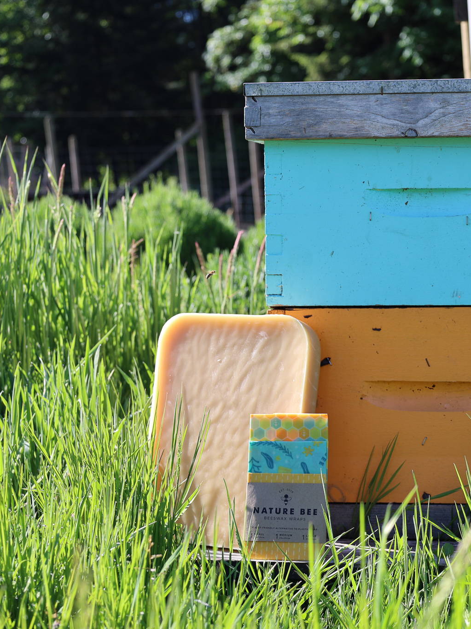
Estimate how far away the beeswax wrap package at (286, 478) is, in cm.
170.4
